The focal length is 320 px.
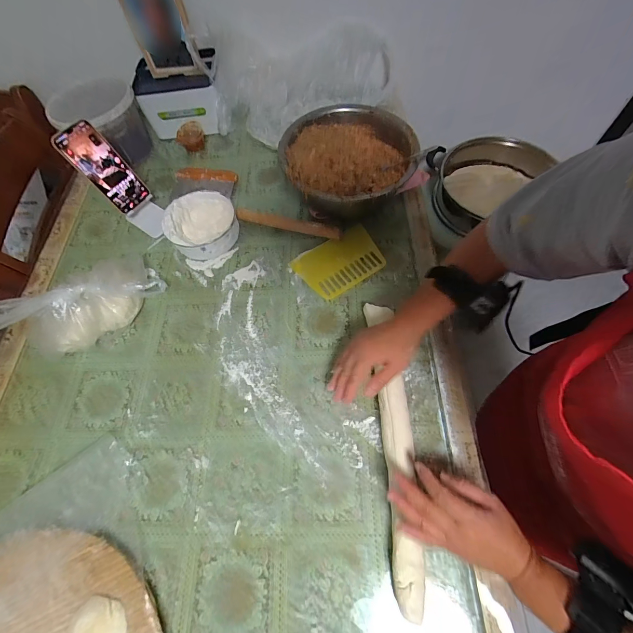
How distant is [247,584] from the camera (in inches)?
16.28

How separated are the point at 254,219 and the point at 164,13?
429 millimetres

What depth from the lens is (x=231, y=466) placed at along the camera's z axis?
477 mm

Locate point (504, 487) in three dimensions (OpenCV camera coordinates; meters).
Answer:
(0.382, 0.347, 0.643)

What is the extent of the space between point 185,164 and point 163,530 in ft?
2.491

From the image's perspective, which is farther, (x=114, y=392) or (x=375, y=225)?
(x=375, y=225)

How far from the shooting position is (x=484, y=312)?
0.392 m

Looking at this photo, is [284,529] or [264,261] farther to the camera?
[264,261]

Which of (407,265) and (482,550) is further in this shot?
(407,265)

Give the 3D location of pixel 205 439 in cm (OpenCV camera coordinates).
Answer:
(-17.4, 19.1, 49.4)

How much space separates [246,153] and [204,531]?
75.6cm

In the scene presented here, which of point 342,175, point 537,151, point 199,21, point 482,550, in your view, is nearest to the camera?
point 482,550

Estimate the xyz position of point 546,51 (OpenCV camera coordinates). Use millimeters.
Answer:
(561, -649, 769)

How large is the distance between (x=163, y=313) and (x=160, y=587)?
0.414 meters

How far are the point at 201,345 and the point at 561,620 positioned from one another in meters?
0.562

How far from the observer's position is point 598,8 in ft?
2.269

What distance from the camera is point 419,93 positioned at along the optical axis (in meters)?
0.822

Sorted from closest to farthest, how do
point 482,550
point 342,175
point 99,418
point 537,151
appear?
point 482,550
point 99,418
point 342,175
point 537,151

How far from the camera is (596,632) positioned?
0.285 metres

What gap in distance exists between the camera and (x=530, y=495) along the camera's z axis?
1.996 feet

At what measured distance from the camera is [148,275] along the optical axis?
629 millimetres

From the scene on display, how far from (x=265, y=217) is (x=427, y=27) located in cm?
59.5

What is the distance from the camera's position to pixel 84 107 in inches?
28.32
